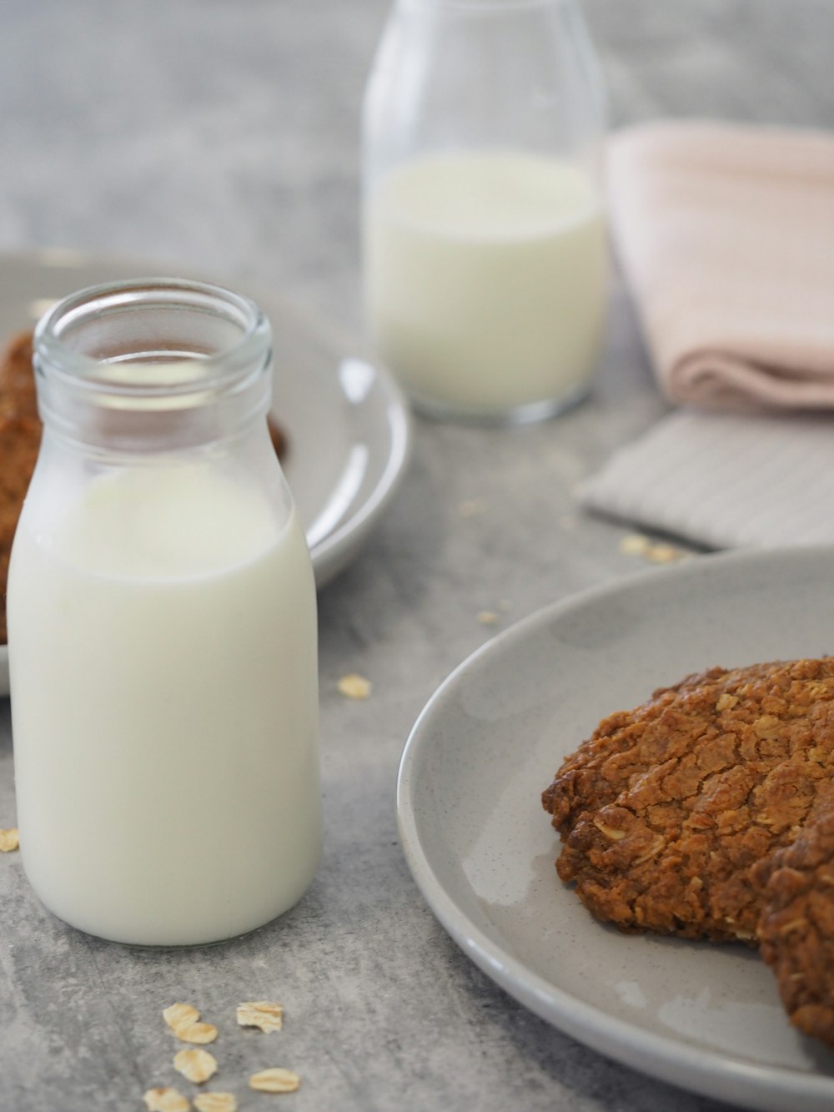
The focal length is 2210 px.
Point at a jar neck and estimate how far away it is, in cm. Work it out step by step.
Location: (153, 364)
Endpoints: (37, 371), (270, 358)
Span in pixels = √((270 − 37)² + (371 − 358)²) = 233 px
Physical span ≈ 5.0 cm
Depth = focal length × physical span / span in pixels = 2210 × 5.0 / 233 = 47.4 cm
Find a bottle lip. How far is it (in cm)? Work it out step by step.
Location: (162, 359)
Endpoints: (35, 344), (270, 341)
Span in pixels = √((270 − 35)² + (344 − 341)²) = 235 px
Physical span ≈ 5.1 cm
Depth = focal length × physical span / span in pixels = 2210 × 5.1 / 235 = 48.0 cm
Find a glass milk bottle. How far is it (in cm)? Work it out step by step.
Location: (163, 624)
Endpoints: (147, 284), (175, 941)
Span in pixels = √((175 − 147)² + (941 − 284)²) = 658 px
Physical span ≈ 14.5 cm
Depth = focal length × physical span / span in pixels = 2210 × 14.5 / 658 = 48.7 cm
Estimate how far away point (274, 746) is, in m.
0.502
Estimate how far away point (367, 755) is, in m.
0.607
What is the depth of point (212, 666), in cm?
48.3
